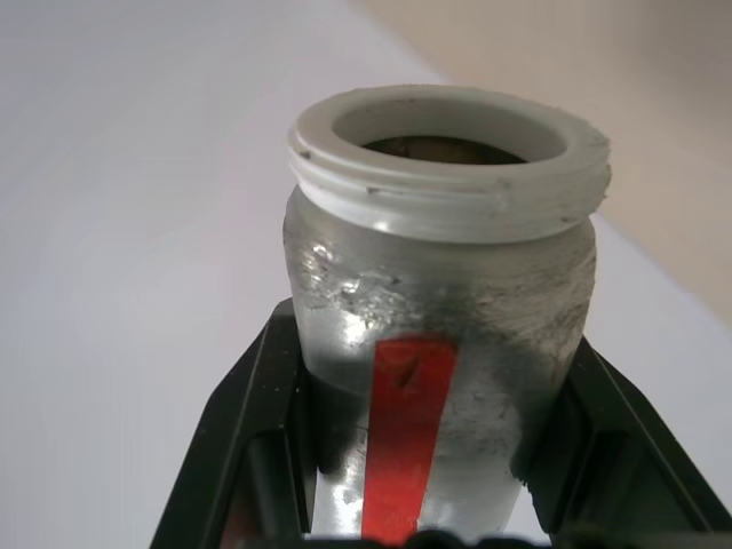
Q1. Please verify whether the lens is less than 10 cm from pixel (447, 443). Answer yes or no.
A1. Yes.

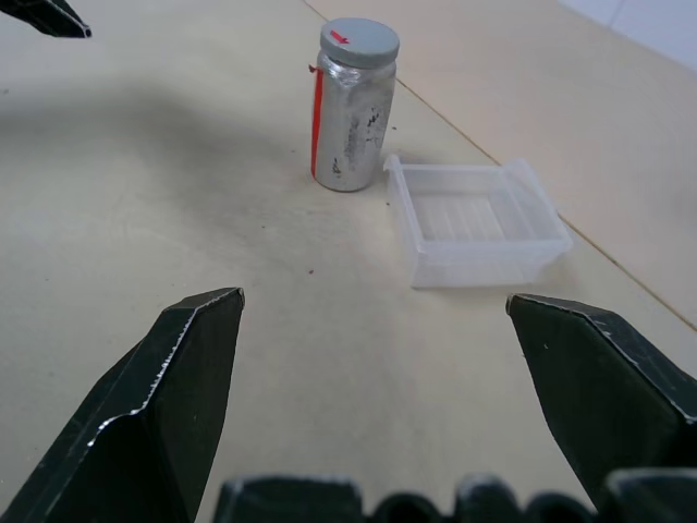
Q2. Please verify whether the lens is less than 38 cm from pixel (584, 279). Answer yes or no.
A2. Yes.

